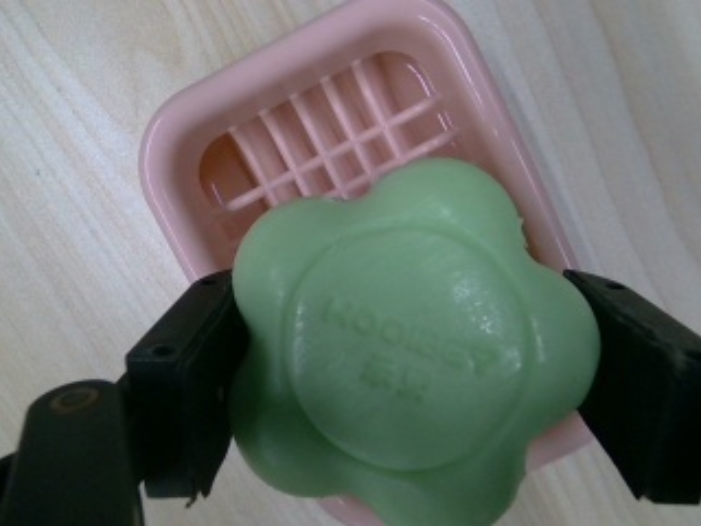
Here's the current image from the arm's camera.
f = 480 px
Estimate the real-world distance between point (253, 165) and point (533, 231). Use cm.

7.3 centimetres.

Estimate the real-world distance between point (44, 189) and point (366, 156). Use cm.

9.8 centimetres.

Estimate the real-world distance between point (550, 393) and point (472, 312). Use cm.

1.7 centimetres.

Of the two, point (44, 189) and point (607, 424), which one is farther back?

Point (44, 189).

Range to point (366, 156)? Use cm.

12.9 centimetres.

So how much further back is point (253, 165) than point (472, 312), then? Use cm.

5.7 centimetres.

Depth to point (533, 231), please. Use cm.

11.1 centimetres.

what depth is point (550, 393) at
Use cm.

7.1 centimetres.

